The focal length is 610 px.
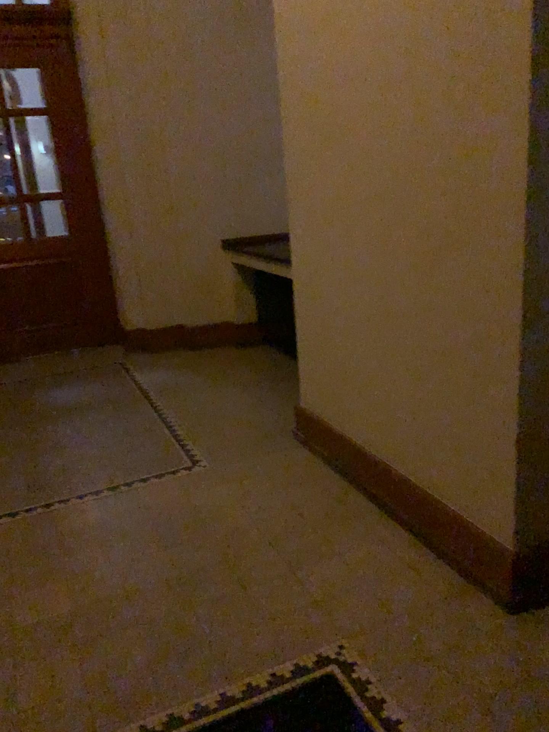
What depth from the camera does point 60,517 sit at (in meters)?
2.86

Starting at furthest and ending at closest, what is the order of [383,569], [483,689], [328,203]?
[328,203] → [383,569] → [483,689]

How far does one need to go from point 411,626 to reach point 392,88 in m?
1.86

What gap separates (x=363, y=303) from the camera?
2645mm

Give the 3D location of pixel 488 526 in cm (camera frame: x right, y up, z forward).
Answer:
(74, -58, 210)

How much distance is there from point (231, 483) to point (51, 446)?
1283 millimetres

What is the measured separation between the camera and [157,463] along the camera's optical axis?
10.9ft

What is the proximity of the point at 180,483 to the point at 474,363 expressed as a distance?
167 cm

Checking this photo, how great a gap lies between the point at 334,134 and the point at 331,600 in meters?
1.88

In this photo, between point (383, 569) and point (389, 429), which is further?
point (389, 429)

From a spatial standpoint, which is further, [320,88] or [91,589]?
[320,88]

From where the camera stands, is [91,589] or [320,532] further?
[320,532]

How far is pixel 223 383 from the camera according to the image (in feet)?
14.8

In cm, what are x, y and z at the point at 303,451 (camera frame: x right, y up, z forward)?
(16, -51, 334)

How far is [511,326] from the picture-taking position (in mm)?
1844

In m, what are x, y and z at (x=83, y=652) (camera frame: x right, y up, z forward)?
(-0.63, -0.97, 2.02)

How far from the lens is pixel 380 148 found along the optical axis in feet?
7.62

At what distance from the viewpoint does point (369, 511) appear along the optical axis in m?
2.72

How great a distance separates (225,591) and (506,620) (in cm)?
97

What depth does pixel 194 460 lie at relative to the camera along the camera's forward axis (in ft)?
10.9

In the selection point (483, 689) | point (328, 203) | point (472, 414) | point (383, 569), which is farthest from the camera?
point (328, 203)

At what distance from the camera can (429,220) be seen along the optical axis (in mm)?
2131

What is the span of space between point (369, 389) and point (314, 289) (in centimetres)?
63
